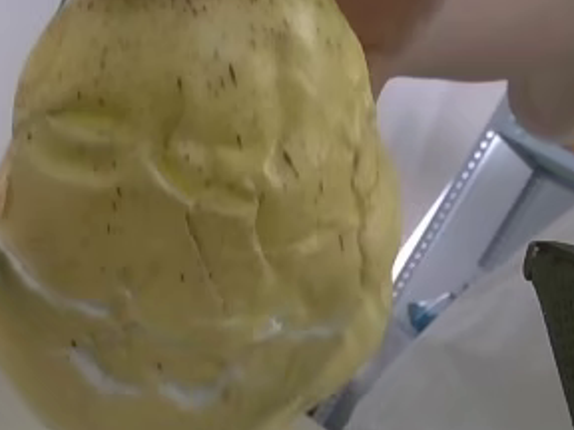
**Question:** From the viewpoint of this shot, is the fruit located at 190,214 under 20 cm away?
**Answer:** yes

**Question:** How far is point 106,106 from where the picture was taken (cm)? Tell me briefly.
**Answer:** Depth: 9 cm.

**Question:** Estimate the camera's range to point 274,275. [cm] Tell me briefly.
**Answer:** Depth: 9 cm.

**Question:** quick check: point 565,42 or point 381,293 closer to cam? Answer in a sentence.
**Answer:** Pretty sure it's point 381,293.

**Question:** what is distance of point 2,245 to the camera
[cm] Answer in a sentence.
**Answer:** It's roughly 9 cm from the lens.

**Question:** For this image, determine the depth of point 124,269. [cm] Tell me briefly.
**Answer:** About 9 cm from the camera.

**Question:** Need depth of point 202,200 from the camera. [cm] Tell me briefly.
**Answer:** 9 cm or so.

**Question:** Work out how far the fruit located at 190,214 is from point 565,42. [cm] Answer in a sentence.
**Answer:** It's about 26 cm.

